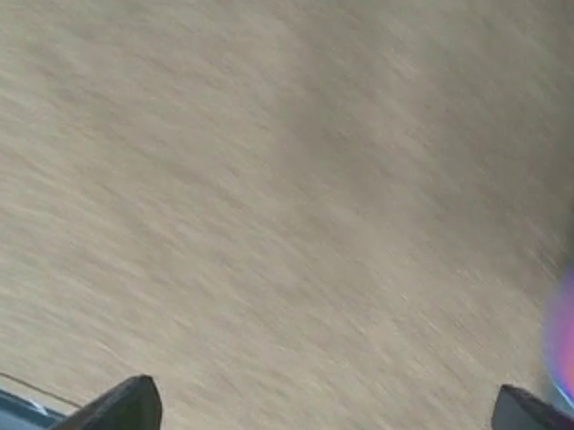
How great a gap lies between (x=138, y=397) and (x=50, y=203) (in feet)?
0.449

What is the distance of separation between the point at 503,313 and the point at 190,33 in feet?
0.348

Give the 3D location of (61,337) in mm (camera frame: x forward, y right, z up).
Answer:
(292, -91, -50)

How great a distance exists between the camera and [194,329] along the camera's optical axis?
0.245 m

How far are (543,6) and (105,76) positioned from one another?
123mm

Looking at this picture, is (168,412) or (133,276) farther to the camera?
(168,412)

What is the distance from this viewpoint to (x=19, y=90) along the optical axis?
23.7 cm

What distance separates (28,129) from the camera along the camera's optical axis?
0.243 m

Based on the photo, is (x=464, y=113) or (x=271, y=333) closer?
(x=464, y=113)

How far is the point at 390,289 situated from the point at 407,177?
0.034 m

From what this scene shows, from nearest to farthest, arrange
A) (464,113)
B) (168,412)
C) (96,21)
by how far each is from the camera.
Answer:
1. (464,113)
2. (96,21)
3. (168,412)

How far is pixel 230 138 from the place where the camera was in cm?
19.9

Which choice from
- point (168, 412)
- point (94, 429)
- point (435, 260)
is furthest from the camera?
point (168, 412)

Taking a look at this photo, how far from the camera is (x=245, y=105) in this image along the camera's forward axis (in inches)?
7.57

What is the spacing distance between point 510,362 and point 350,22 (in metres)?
0.093

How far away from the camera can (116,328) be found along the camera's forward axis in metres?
0.268

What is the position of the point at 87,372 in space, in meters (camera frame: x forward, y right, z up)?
(0.295, -0.082, -0.065)

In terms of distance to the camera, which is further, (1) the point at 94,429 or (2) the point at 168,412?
(2) the point at 168,412

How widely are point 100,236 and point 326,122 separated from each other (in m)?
0.104

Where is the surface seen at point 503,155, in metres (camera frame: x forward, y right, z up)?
(0.160, 0.048, 0.013)

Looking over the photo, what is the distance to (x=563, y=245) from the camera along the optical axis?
161 mm

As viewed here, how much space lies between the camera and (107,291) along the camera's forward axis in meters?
0.261

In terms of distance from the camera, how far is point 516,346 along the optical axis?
7.06 inches
